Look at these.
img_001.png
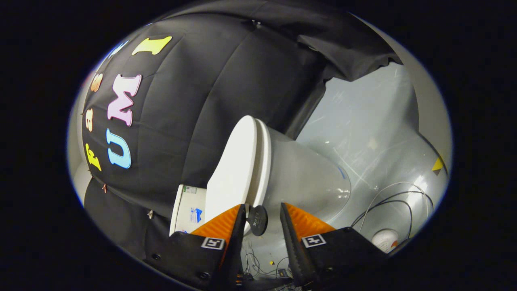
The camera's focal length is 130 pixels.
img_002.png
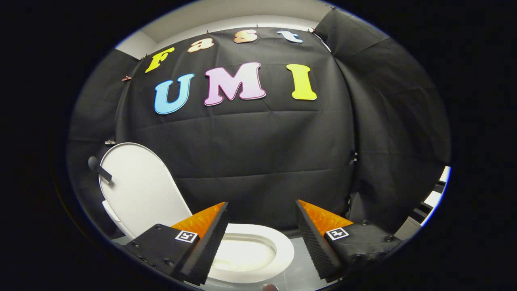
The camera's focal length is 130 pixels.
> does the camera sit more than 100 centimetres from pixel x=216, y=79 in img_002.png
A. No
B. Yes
A
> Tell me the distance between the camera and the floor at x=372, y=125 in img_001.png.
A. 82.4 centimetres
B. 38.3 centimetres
B
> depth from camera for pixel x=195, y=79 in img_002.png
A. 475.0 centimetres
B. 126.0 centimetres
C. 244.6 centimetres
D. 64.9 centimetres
D
